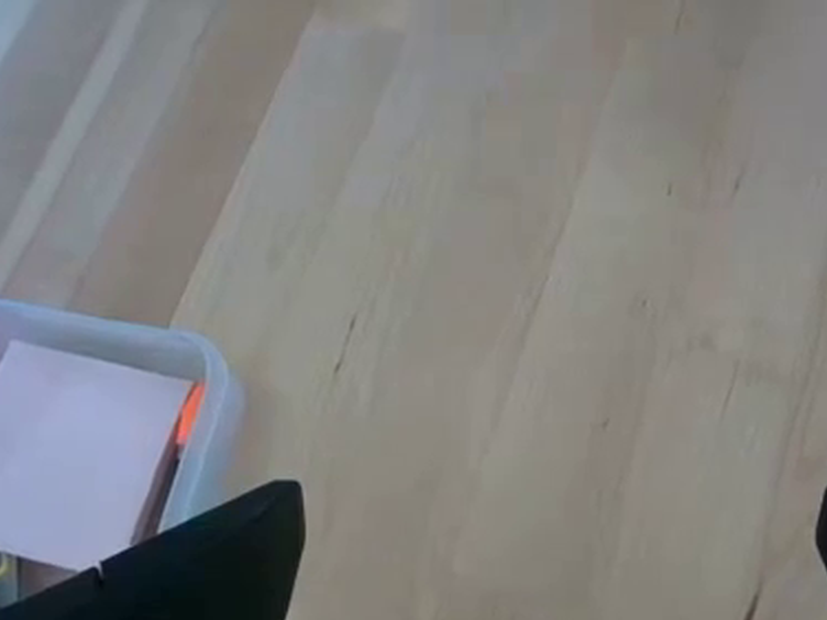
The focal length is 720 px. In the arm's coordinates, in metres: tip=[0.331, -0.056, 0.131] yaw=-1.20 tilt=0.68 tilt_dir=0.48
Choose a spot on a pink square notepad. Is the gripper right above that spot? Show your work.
Pink square notepad: pixel (60, 449)
Spot straight below the gripper: (561, 592)
Error right in the image ~ -0.183 m
Error up in the image ~ 0.052 m
Image right, in the arm's axes = (cos(yaw), sin(yaw)) = (cos(-1.20), sin(-1.20)) = (0.362, -0.932)
Image up, in the arm's axes = (-sin(yaw), cos(yaw)) = (0.932, 0.362)
Move = error right * image right + error up * image up = -0.183 * (0.362, -0.932) + 0.052 * (0.932, 0.362) = (-0.018, 0.189) m
Target = tip + move = (0.331, -0.056) + (-0.018, 0.189) = (0.313, 0.133) m
Distance to move = sqrt((-0.018)**2 + 0.189**2) = 0.190 m
Lined up (within 0.02 m)? 0.190 >= 0.02, so no
